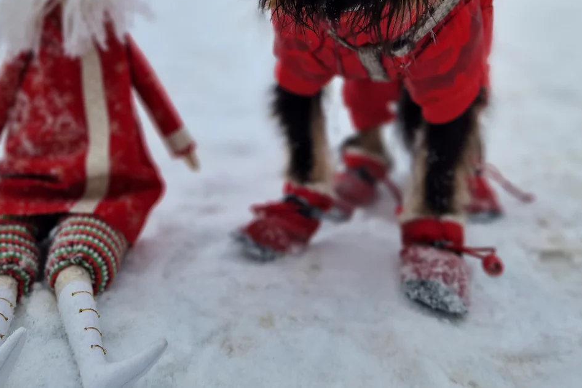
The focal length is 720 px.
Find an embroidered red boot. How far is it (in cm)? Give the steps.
Location: (440, 265)
Edge pixels: (410, 221), (469, 306)
Size in the image = sqrt((469 - 410)^2 + (306 - 221)^2) = 103 px
Actual size ≈ 7.1 cm
Depth = focal length * actual size / size in the image = 720 * 7.1 / 103 = 49.6 cm
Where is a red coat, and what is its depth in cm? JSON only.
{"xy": [72, 134], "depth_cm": 51.2}
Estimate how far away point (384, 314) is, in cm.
46.9
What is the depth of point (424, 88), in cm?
47.4
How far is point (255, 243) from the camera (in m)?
0.540
